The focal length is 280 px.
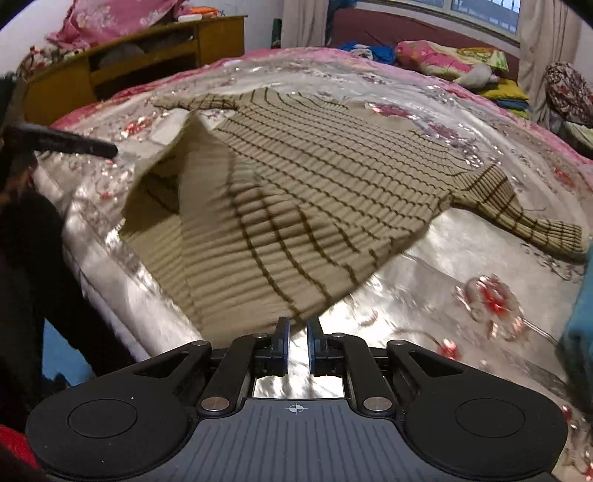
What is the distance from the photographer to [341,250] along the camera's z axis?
25.8 centimetres

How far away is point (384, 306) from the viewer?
0.229 metres

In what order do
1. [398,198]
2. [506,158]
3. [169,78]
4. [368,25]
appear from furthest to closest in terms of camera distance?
1. [368,25]
2. [169,78]
3. [506,158]
4. [398,198]

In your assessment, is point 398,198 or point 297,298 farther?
point 398,198

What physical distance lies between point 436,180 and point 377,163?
0.281ft

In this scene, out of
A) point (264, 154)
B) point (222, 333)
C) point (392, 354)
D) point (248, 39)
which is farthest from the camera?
point (248, 39)

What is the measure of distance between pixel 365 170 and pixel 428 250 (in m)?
0.133

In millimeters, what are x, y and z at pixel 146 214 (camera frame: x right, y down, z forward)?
(-175, -50, 286)

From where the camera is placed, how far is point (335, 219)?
0.928ft

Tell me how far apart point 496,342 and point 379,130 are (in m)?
0.392

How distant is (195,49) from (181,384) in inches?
66.28

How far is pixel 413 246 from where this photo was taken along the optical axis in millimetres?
275

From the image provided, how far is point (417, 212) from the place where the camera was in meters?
0.288

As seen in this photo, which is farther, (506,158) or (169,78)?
(169,78)

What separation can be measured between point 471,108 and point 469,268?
0.761 meters

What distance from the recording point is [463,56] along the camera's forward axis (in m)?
1.269

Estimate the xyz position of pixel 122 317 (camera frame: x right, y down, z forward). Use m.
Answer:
(-0.163, 0.056, 0.217)

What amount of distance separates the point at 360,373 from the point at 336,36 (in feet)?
8.743

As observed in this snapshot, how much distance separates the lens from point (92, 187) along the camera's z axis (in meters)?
0.334

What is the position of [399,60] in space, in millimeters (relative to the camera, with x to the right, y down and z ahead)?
(703, -1353, 1463)

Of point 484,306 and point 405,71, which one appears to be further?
point 405,71

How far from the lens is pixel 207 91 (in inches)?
23.99

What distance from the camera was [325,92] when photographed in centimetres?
59.6
